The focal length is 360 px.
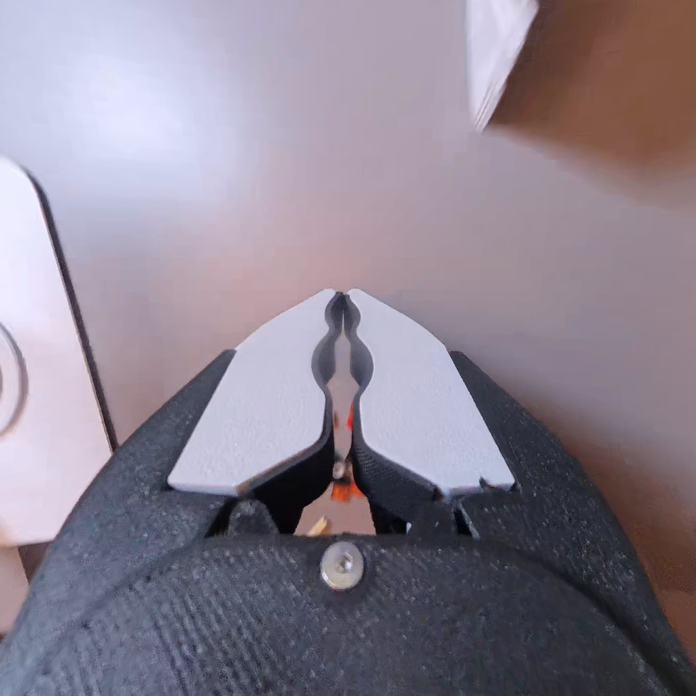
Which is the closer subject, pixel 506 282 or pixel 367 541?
pixel 367 541

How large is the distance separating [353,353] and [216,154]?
146mm

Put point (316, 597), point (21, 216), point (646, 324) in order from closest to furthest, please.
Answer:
1. point (316, 597)
2. point (646, 324)
3. point (21, 216)

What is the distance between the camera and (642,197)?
0.515 feet

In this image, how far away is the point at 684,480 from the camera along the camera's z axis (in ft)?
0.586

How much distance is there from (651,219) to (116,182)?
26.8 centimetres

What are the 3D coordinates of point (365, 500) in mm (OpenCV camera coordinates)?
(9, 83, 206)

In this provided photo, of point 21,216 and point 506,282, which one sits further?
point 21,216

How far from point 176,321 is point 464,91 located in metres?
0.189

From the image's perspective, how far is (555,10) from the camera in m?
0.146

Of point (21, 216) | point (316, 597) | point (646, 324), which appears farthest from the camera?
point (21, 216)

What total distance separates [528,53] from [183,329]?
217 mm

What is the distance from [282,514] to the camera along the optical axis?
7.6 centimetres

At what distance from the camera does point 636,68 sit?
147 millimetres

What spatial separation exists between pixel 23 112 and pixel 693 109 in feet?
1.095

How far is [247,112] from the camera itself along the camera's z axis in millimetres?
173

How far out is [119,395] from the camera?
21.6 cm

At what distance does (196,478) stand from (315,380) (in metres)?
0.032

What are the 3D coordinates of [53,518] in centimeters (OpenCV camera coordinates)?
(-18.6, 10.6, 23.4)

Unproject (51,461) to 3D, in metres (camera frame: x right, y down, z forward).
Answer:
(-0.184, 0.069, 0.227)

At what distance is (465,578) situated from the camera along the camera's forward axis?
0.052m

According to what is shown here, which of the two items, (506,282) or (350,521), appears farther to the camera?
(350,521)

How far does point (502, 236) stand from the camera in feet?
0.554
